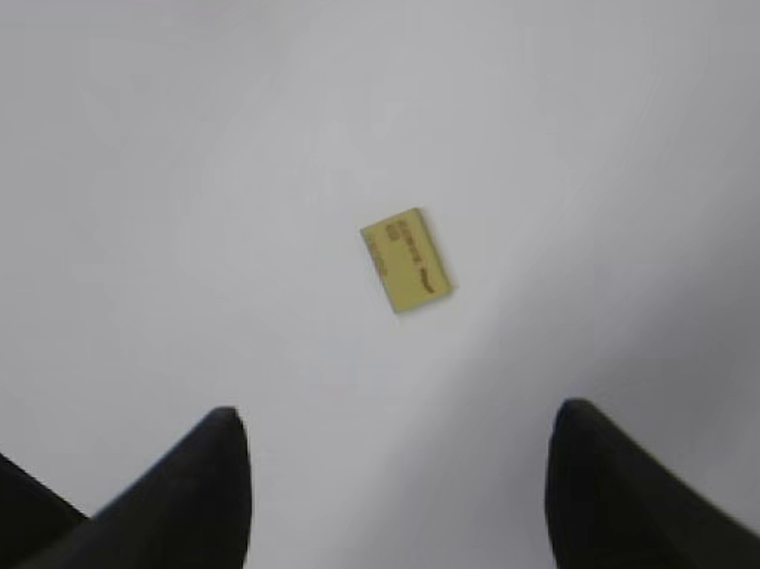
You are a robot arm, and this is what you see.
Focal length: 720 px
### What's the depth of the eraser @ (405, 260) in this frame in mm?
240 mm

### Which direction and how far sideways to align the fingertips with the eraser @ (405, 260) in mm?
right: 4 mm

